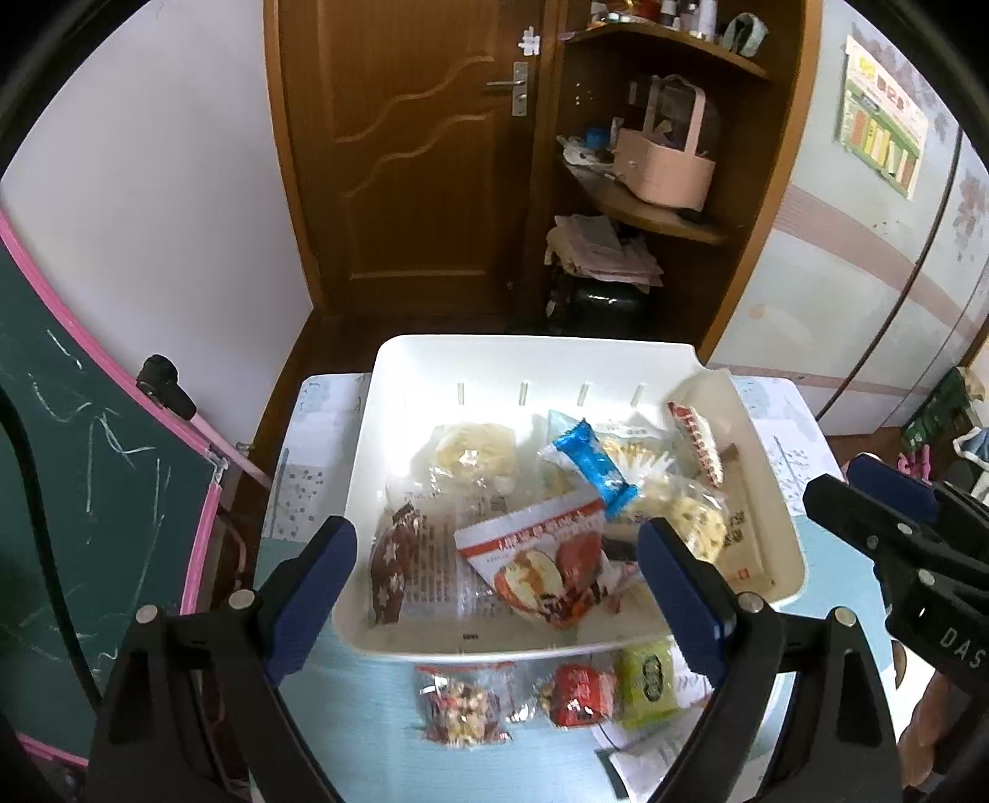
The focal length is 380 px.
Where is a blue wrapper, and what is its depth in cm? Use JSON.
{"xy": [592, 472], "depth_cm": 27.4}
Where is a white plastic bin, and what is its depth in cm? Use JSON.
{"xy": [434, 365], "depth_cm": 33.0}
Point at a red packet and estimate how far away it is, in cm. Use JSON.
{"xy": [578, 694], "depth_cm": 19.3}
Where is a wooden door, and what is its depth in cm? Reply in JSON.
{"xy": [419, 155], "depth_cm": 99.9}
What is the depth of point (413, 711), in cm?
20.6
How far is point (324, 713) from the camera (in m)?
0.196
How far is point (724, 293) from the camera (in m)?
0.695
